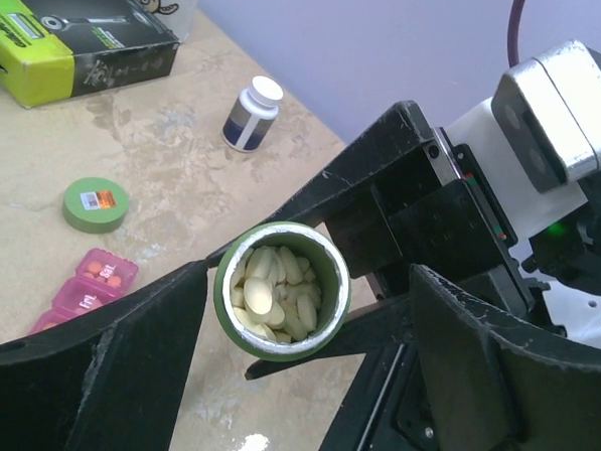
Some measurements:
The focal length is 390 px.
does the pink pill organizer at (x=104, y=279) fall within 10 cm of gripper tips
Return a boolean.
false
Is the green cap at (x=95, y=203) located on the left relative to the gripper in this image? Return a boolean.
true
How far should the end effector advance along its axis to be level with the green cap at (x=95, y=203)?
5.9 in.
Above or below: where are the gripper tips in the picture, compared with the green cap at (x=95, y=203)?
Below.
